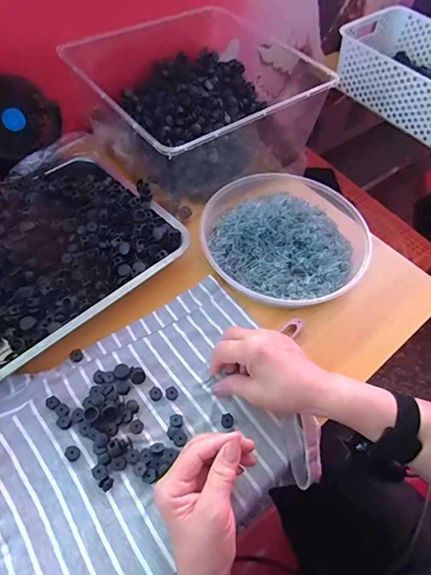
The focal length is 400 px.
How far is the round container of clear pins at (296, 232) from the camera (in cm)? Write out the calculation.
Edges: (200, 241), (372, 241)
Actual span: about 23.4 cm
Span in pixels = 372 - 200 = 172 px
Distance from the camera = focal length * actual span / span in pixels = 400 * 23.4 / 172 = 54.4 cm
